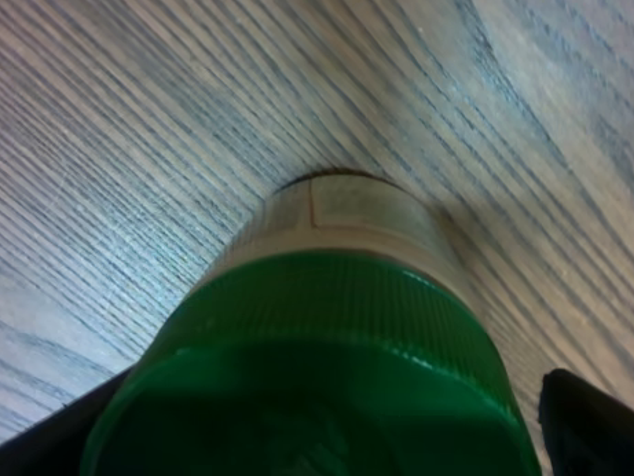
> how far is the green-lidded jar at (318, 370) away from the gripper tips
~0.04 meters
